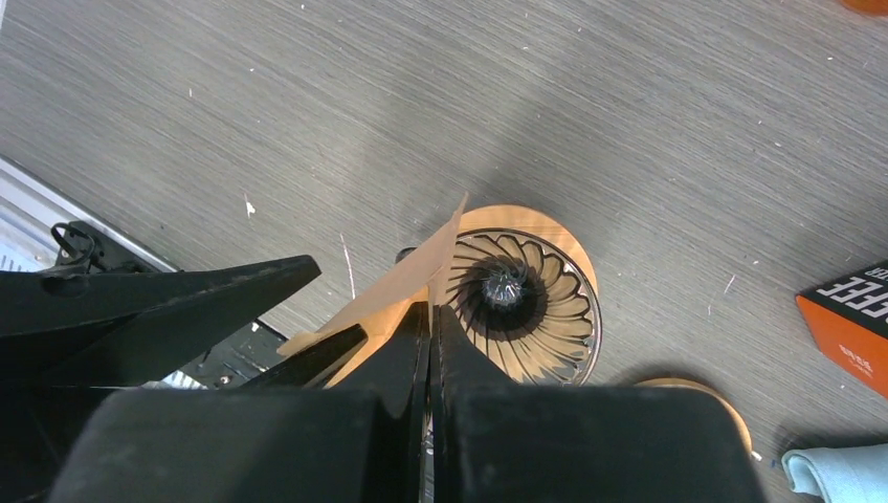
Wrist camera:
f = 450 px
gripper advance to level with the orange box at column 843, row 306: 90 millimetres
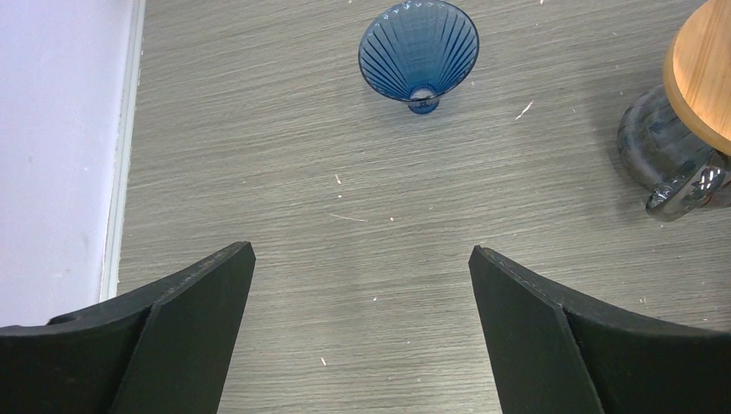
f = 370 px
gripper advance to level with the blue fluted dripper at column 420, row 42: 240 millimetres
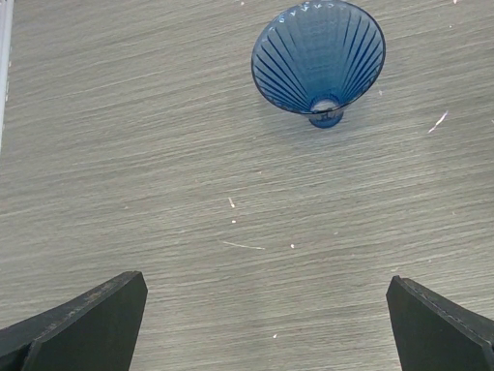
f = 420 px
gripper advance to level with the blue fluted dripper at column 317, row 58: 238 millimetres
